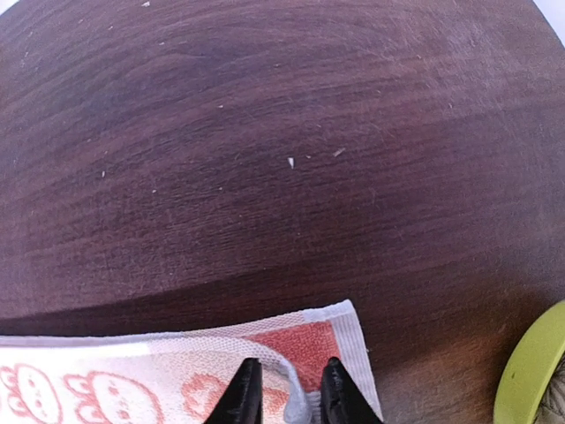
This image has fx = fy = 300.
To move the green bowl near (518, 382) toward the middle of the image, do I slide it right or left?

left

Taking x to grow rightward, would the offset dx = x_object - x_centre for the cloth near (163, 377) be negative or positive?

negative

